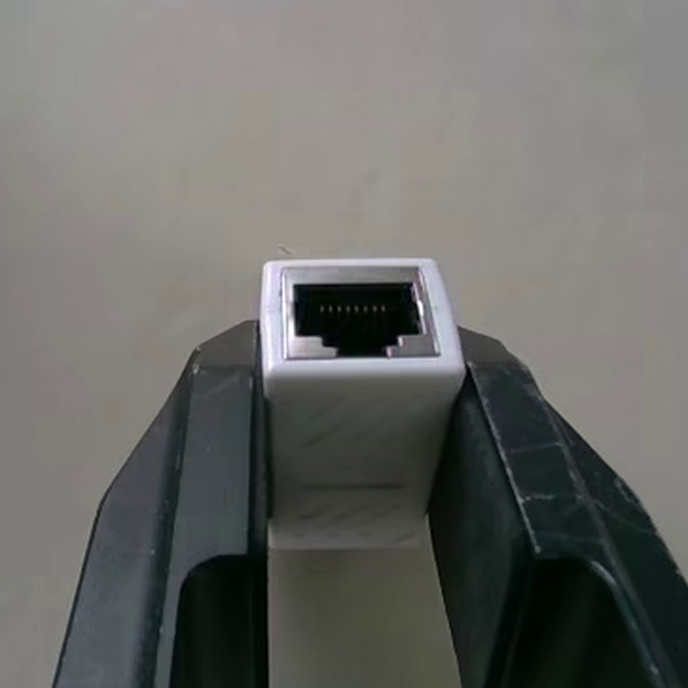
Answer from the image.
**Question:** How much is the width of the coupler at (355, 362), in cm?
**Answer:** 1.9 cm.

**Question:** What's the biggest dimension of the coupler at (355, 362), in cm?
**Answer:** 3.5 cm.

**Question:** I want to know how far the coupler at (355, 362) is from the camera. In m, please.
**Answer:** 0.076 m.

